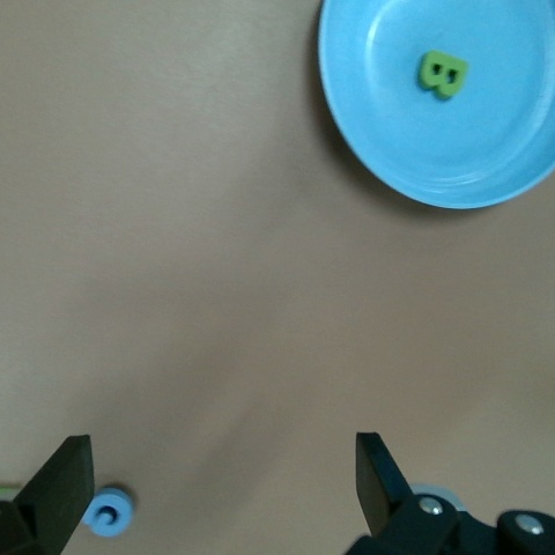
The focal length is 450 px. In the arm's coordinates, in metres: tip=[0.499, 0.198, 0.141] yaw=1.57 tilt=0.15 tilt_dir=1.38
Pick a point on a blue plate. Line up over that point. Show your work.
Blue plate: pixel (473, 149)
Where the gripper would land: (204, 337)
Gap right in the image ≈ 0.189 m
Gap up in the image ≈ 0.126 m
Image right, in the arm's axes = (cos(yaw), sin(yaw)) = (cos(1.57), sin(1.57)) = (0.001, 1.000)
Image up, in the arm's axes = (-sin(yaw), cos(yaw)) = (-1.000, 0.001)
Move = gap right · image right + gap up · image up = 0.189 · (0.001, 1.000) + 0.126 · (-1.000, 0.001) = (-0.126, 0.189) m
Target = tip + move = (0.499, 0.198) + (-0.126, 0.189) = (0.373, 0.387) m
Distance to move = √((-0.126)² + 0.189²) = 0.227 m
Lined up already (within 0.02 m)? 0.227 ≥ 0.02, so no
